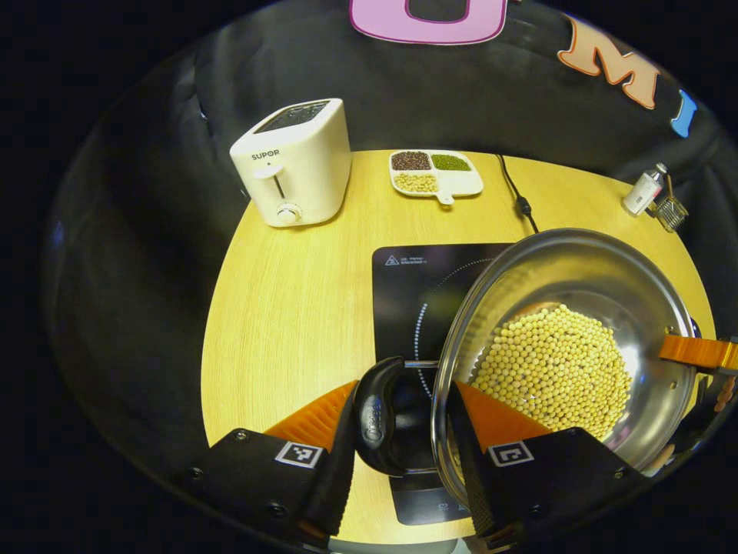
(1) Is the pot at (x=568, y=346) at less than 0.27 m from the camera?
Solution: Yep.
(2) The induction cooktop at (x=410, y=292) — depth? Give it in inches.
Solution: 8.8
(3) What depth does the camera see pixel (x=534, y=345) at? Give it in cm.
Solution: 16.4
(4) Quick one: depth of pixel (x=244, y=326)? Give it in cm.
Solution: 27.0
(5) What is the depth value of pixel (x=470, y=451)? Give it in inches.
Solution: 2.5
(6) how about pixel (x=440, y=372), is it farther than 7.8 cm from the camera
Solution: Yep.
